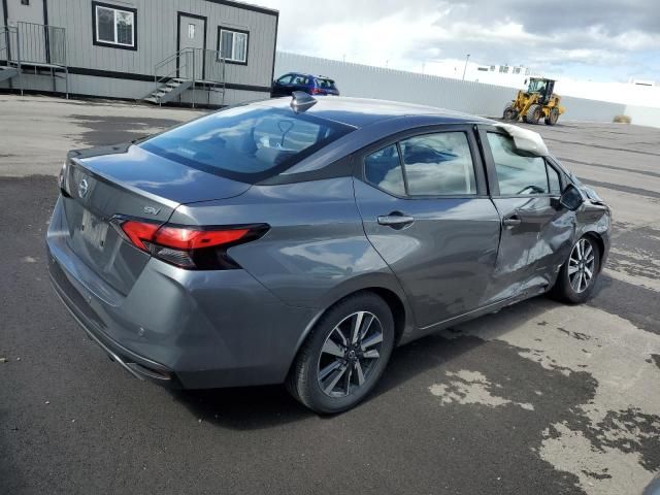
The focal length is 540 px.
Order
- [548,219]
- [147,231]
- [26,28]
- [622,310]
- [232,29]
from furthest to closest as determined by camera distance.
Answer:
[232,29], [26,28], [622,310], [548,219], [147,231]

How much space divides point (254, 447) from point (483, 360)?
181 cm

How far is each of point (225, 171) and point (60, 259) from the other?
41.2 inches

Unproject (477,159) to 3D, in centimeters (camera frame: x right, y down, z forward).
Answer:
(96, -57, 353)

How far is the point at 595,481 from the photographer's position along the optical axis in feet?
8.82

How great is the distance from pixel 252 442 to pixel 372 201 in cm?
136

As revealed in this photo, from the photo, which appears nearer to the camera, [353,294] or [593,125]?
[353,294]

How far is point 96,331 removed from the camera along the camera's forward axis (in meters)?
2.60

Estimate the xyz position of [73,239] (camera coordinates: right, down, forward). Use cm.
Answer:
(-135, -4, 286)

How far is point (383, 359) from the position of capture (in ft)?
10.3

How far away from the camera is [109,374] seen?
313 cm

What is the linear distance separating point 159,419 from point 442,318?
176 centimetres

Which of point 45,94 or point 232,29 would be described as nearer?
point 45,94

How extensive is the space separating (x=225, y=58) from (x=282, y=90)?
3.47m

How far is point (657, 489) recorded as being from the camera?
8.23 feet

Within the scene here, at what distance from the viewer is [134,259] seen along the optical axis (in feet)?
7.87

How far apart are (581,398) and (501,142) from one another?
5.78 feet

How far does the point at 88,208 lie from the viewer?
271cm

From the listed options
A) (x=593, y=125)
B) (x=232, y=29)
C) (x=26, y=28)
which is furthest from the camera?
(x=593, y=125)

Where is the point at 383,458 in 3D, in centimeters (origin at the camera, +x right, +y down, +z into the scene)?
(26, 104, 268)

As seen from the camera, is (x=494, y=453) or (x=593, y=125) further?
(x=593, y=125)

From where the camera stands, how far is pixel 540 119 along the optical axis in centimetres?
4109

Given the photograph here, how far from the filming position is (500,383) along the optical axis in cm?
350
